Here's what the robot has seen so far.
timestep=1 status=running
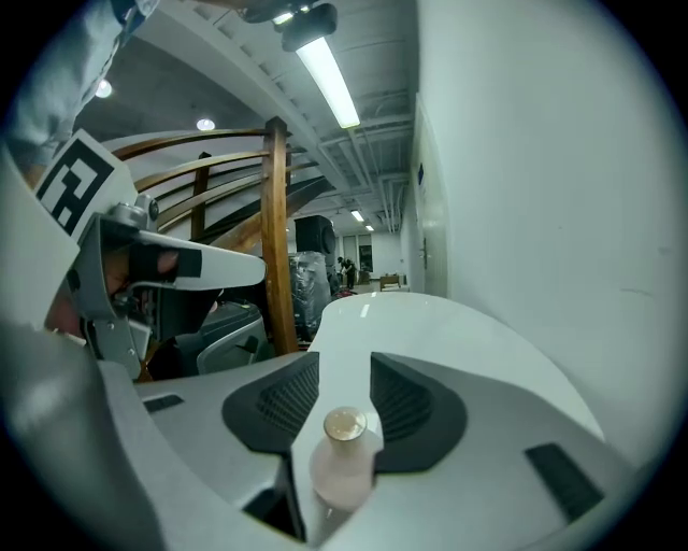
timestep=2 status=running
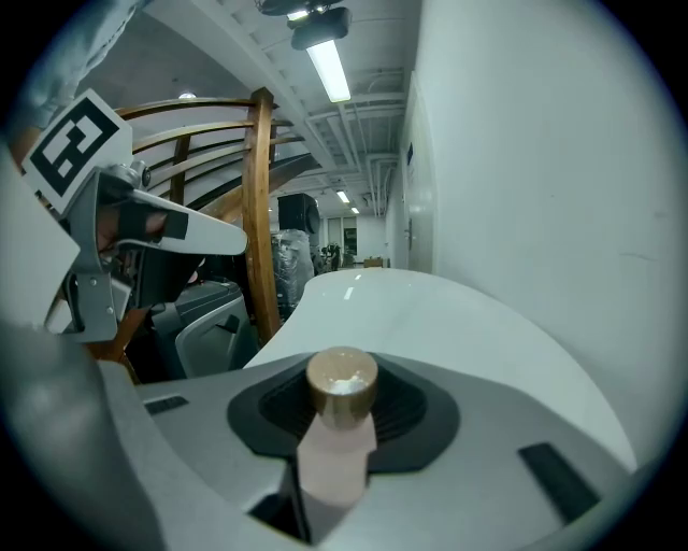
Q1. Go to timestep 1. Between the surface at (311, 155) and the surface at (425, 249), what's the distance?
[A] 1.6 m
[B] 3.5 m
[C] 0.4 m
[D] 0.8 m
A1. A

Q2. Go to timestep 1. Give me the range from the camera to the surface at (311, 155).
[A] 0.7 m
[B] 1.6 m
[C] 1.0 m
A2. B

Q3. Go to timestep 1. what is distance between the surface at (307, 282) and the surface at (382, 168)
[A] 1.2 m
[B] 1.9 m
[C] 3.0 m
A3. B

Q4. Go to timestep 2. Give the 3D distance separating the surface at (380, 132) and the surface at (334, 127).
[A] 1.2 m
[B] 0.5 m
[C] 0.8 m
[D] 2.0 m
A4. B

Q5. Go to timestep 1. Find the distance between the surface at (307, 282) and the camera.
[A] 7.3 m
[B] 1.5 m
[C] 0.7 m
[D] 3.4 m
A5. B

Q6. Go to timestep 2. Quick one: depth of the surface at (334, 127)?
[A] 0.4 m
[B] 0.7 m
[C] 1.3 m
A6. C

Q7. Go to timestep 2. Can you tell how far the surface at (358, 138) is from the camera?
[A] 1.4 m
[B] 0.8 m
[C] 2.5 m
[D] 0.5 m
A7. A

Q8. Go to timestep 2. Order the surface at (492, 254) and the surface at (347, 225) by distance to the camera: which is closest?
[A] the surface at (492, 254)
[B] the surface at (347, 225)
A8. A

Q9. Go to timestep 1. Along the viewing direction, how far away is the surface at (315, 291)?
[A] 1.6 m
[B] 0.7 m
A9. A

